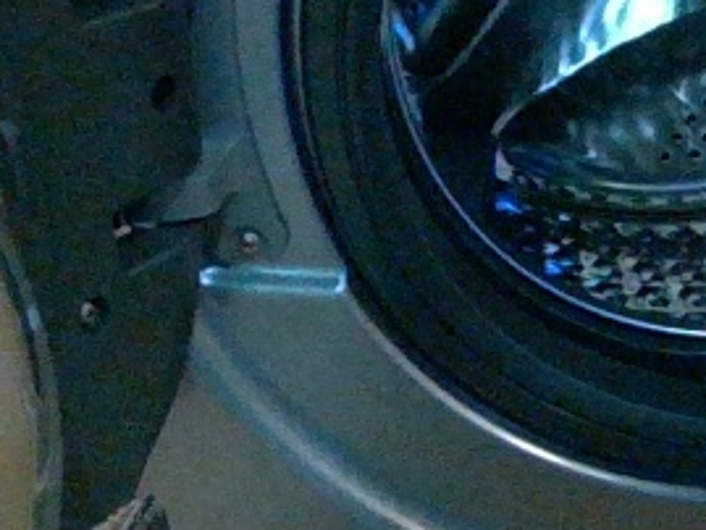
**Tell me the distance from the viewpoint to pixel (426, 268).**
roughly 41.8 centimetres

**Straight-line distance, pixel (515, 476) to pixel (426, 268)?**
roughly 10.3 centimetres

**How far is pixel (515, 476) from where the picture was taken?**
roughly 44.7 centimetres

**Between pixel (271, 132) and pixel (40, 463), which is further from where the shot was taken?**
pixel (271, 132)

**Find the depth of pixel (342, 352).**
roughly 42.7 centimetres

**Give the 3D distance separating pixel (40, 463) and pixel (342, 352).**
roughly 17.1 centimetres

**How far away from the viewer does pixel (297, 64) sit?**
roughly 37.0 centimetres

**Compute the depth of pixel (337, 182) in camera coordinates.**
roughly 39.4 centimetres

